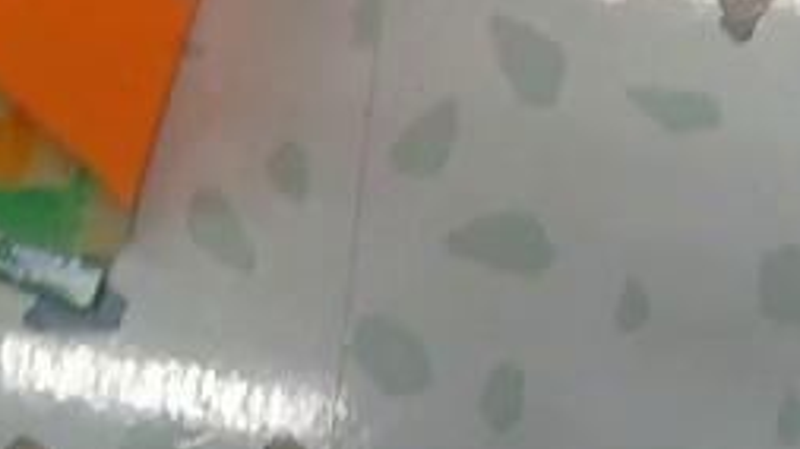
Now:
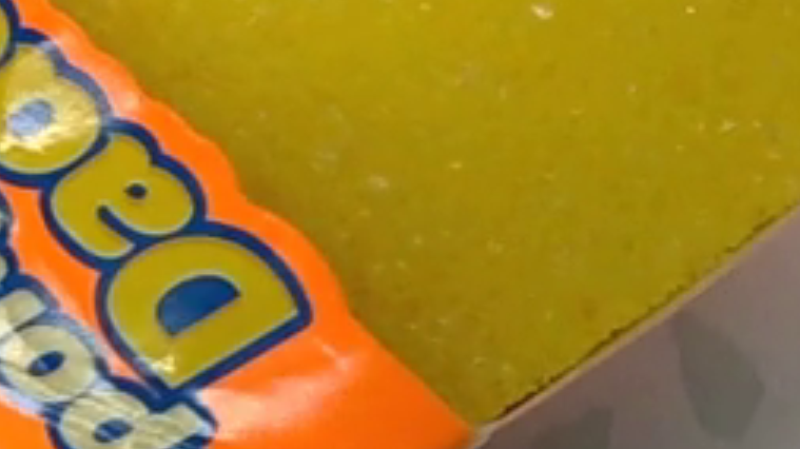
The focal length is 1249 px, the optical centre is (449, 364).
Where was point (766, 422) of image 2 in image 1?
[573, 83]
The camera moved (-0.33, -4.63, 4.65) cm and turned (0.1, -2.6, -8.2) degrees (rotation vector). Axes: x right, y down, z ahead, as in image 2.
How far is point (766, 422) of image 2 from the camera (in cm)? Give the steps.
Same point in image 1: (573, 83)
Lens distortion: small
Corrected for the turn = (573, 83) rotated by (-0.1, 2.6, 8.2) degrees = (669, 108)
Shift in y = 108 − 422 = -314 px
Pixels from centre = 108 − 364 = -256 px
Depth = (focal length × move down − pixels from centre × move ahead) / shift = (1249 × (-4.63) − (-256) × 4.65) / (-314) = (-5782.87 − (-1190.4)) / (-314) = -4592.47 / (-314) = 14.6 cm
